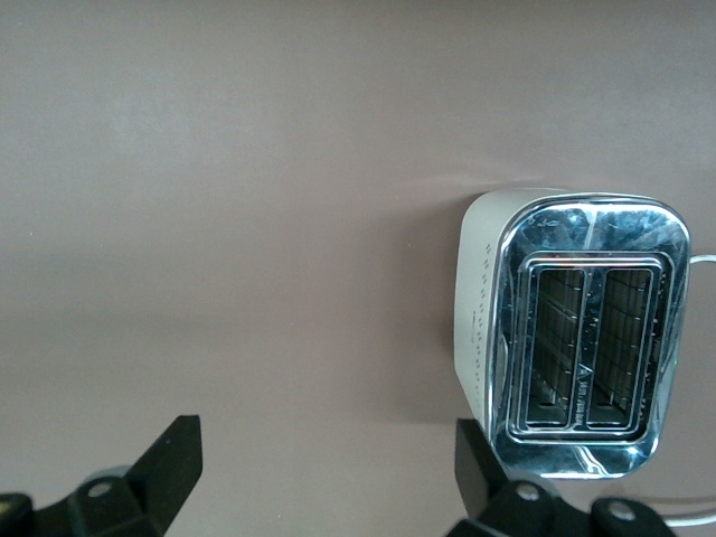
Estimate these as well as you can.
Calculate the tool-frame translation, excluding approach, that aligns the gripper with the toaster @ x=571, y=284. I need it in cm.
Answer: Right by 18.6 cm / up by 2.6 cm.
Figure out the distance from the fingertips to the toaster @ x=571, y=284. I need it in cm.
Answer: 27.0 cm.
